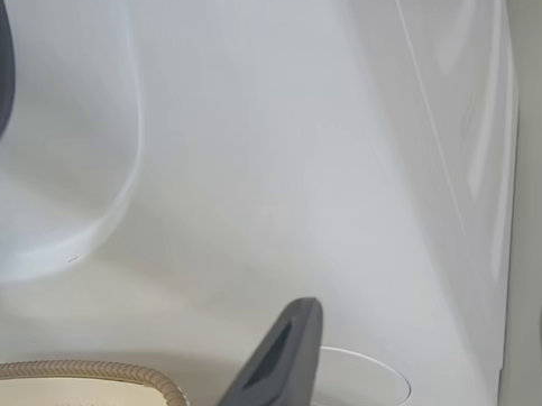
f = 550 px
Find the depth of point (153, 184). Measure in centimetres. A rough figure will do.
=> 28 cm
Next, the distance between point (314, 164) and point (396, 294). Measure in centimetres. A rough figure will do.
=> 10 cm
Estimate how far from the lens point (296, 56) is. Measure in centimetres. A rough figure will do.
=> 20 cm
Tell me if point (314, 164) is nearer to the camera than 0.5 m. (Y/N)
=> Y
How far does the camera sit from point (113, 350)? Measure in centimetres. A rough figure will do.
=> 45 cm
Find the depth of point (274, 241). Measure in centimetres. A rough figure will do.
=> 28 cm
